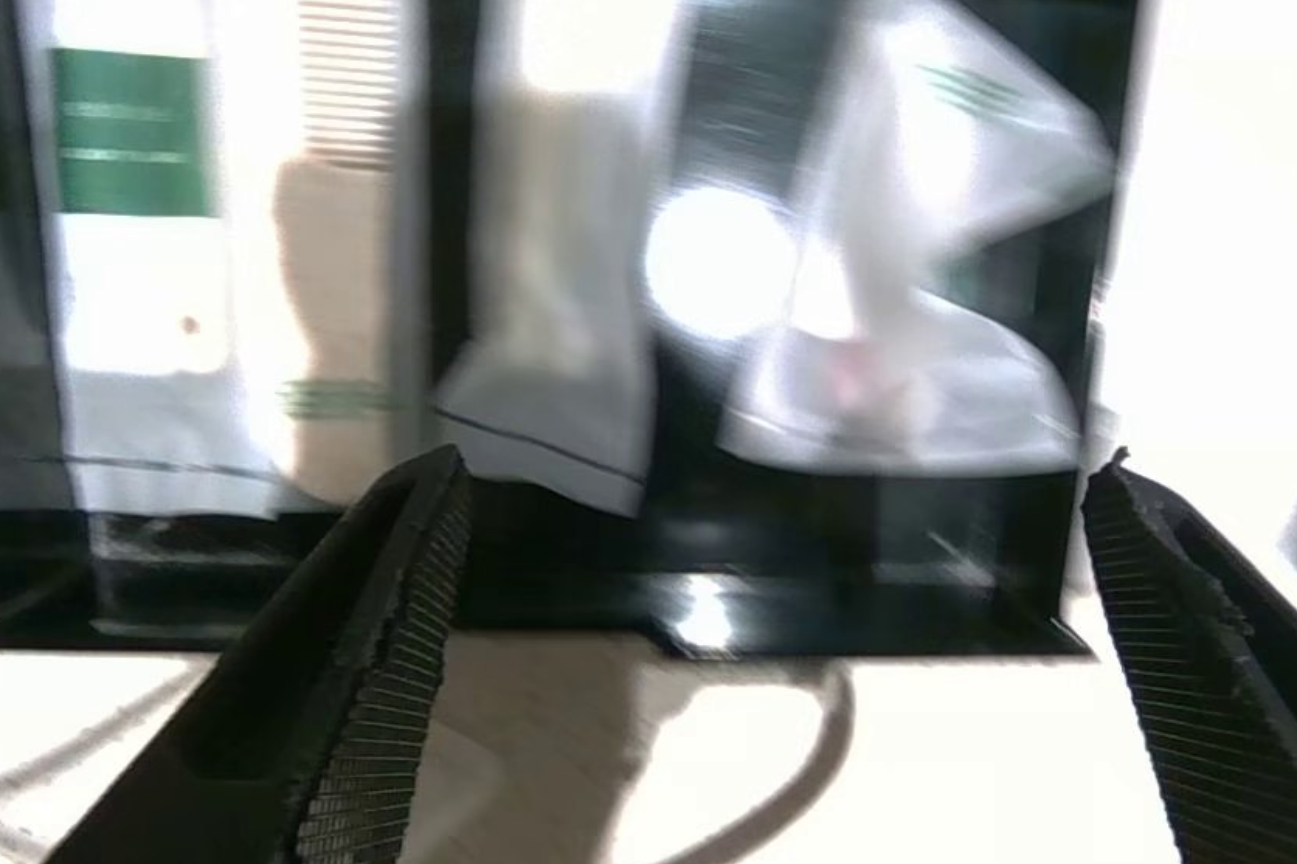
> teleop here, will the green label at column 127, row 96 fit between the pads at 0.5 in open? True or false?
False
> Where along the depth axis is the green label at column 127, row 96, counting from the camera? [inches]
7.1 in
